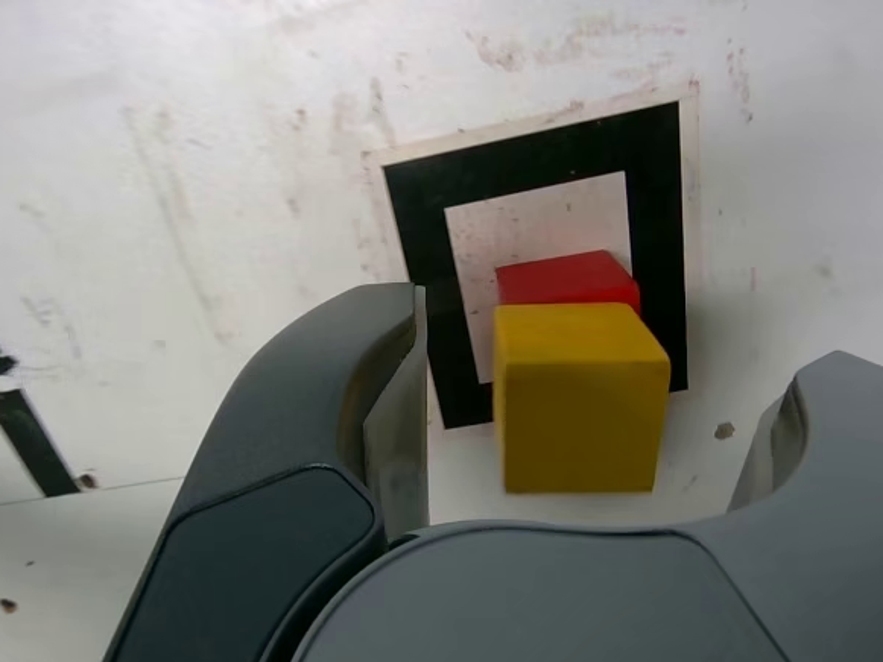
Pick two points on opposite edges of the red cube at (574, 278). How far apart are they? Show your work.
Real size ≈ 4.7 cm
Edge pixels: (497, 273), (635, 283)
Apparent size = sqrt((635 - 497)^2 + (283 - 273)^2) = 138 px
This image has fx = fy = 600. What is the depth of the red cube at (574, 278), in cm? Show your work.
Depth = focal length * real size / apparent size = 600 * 4.7 / 138 = 20.4 cm
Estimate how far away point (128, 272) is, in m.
0.226
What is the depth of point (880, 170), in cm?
19.5
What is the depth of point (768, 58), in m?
0.183
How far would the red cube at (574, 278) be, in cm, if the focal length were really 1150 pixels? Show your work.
Depth = focal length * real size / apparent size = 1150 * 4.7 / 138 = 39.2 cm
